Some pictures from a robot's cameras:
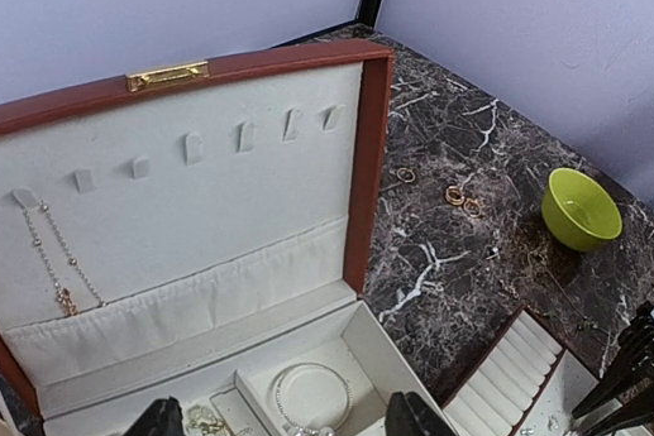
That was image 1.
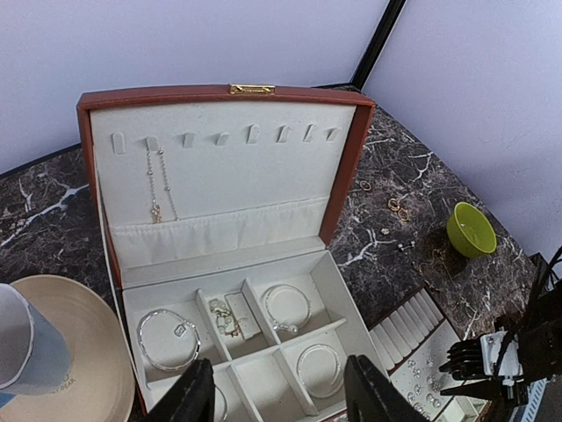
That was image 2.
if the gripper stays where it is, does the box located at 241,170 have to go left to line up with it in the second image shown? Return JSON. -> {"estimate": false}
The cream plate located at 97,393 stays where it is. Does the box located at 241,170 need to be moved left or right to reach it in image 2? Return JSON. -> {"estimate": "left"}
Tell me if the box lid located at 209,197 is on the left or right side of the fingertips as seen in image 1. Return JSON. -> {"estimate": "left"}
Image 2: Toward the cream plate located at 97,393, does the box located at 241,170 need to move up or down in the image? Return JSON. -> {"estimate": "down"}
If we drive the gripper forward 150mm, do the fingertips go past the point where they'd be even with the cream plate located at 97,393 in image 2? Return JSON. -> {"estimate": true}
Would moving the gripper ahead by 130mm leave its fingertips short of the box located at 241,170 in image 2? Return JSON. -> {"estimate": true}
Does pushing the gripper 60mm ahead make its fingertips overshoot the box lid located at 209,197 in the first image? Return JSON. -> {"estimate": false}
